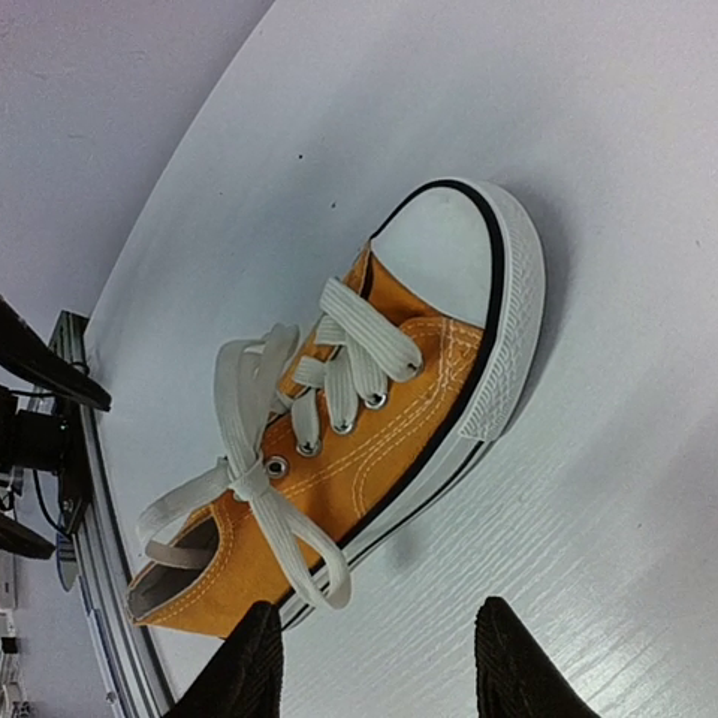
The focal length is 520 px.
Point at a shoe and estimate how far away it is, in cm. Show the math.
Location: (349, 427)
Edges: (250, 341), (428, 505)
Span in the image = √((428 - 250)² + (505 - 341)²) = 242 px
True span ≈ 9.3 cm
Distance = focal length × true span / span in the image = 520 × 9.3 / 242 = 20.0 cm
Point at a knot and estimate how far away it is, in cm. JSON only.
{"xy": [252, 485], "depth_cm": 17.4}
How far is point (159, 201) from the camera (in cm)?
51.1
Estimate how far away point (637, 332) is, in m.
0.161
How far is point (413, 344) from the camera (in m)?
0.162
